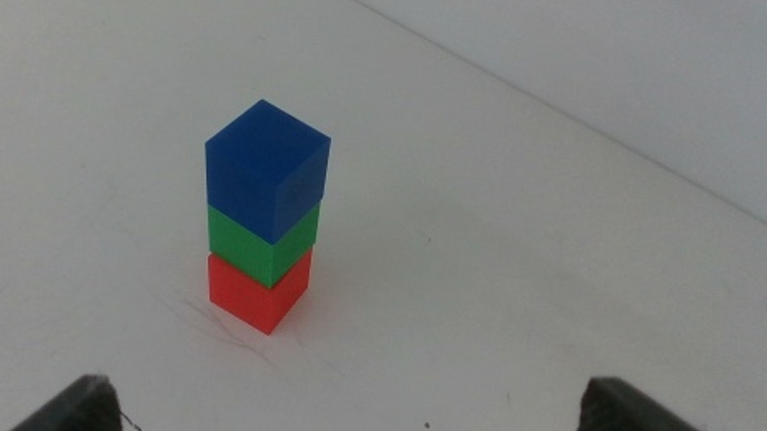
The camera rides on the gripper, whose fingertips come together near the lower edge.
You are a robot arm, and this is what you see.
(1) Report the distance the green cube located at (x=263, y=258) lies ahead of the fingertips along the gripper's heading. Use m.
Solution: 0.318 m forward.
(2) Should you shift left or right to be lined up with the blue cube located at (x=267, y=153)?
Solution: The answer is left.
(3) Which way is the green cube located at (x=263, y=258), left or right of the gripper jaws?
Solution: Left for the green cube located at (x=263, y=258).
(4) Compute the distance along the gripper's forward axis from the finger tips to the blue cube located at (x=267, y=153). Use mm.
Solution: The blue cube located at (x=267, y=153): 300 mm.
